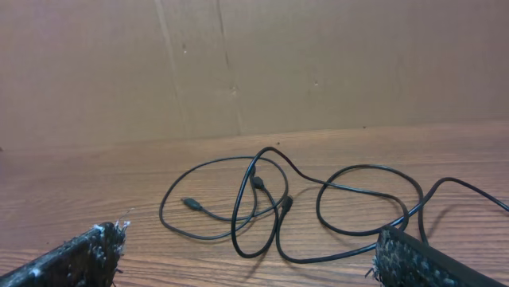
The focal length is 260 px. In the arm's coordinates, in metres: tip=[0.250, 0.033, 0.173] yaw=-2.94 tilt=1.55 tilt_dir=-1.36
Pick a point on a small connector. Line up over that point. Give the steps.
Small connector: at (192, 203)
Going straight down, the gripper lands: below the picture
Offset right in the picture ≈ -0.129 m
Offset up in the picture ≈ 0.262 m
Picture right, in the arm's axes = (cos(yaw), sin(yaw)) = (cos(-2.94), sin(-2.94)) = (-0.980, -0.200)
Picture up, in the arm's axes = (-sin(yaw), cos(yaw)) = (0.200, -0.980)
Move = offset right × picture right + offset up × picture up = -0.129 × (-0.980, -0.200) + 0.262 × (0.200, -0.980) = (0.179, -0.231) m
Goal = tip + move = (0.250, 0.033) + (0.179, -0.231) = (0.429, -0.198) m
Length of the move = √(0.179² + (-0.231)²) = 0.292 m
Lined up before the move (within 0.02 m)? 0.292 ≥ 0.02, so no
